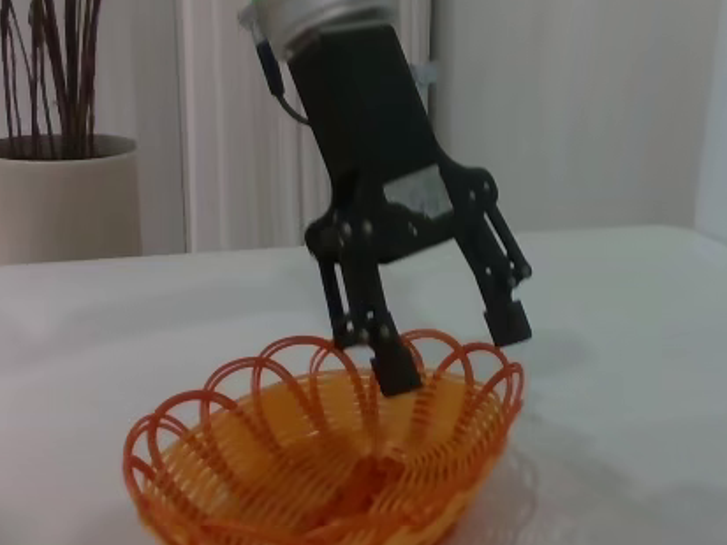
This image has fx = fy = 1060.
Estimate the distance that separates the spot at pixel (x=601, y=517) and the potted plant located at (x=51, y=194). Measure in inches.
approx 62.9 inches
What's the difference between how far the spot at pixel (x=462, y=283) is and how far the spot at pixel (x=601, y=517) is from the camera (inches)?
10.9 inches farther.
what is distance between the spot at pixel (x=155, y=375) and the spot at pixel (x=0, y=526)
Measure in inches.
Straight line: 5.6 inches.
